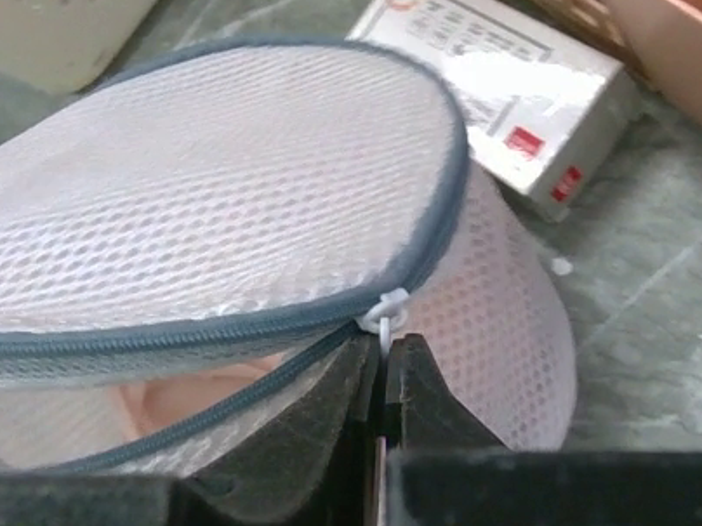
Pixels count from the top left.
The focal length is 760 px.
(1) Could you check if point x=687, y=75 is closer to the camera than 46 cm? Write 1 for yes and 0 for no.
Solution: 1
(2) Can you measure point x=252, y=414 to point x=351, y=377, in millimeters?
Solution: 42 mm
